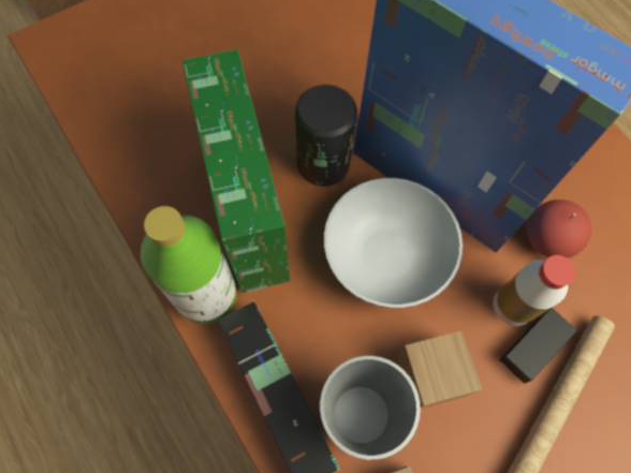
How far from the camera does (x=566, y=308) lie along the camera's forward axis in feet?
2.147

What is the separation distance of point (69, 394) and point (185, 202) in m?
0.844

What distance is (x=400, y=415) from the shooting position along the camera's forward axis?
559 mm

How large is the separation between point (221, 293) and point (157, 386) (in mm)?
842

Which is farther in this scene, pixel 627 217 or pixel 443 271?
pixel 627 217

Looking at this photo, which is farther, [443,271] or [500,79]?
[443,271]

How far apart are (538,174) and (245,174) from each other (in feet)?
0.873

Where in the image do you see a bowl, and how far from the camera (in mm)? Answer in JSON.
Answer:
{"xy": [393, 242], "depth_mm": 677}

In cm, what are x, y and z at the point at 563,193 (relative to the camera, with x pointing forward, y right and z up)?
(70.9, 30.9, 5.3)

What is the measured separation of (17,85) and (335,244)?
4.478ft

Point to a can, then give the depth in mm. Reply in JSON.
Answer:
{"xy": [324, 134], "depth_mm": 597}

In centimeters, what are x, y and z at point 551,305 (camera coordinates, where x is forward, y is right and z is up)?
(56.3, 23.3, -6.8)

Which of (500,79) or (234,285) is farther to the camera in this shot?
(234,285)

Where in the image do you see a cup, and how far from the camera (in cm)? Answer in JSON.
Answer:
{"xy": [369, 408], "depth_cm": 60.7}

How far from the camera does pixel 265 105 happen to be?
0.750 meters

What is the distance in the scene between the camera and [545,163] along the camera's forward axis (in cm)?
50.0

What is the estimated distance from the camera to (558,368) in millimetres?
629

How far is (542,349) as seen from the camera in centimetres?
61.2

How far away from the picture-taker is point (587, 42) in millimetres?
430

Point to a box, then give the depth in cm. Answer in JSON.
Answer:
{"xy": [538, 345], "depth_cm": 61.3}

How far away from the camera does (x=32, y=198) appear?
1.498m
